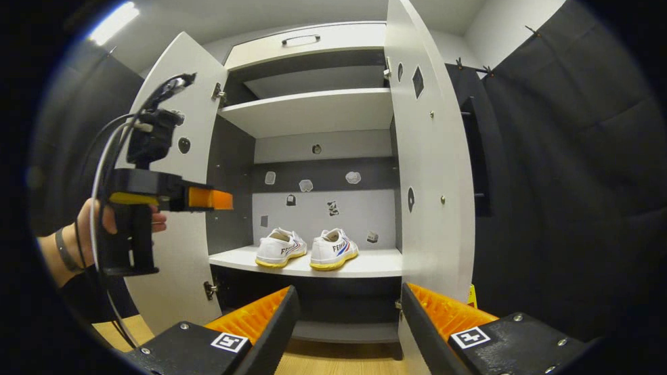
measured depth of the point at (300, 65)	0.562m
the point at (445, 149) camera range	0.178m
distance camera to the point at (250, 311)	0.103m
camera range to the point at (209, 174)	0.519m
the point at (501, 65) range from camera	0.745m
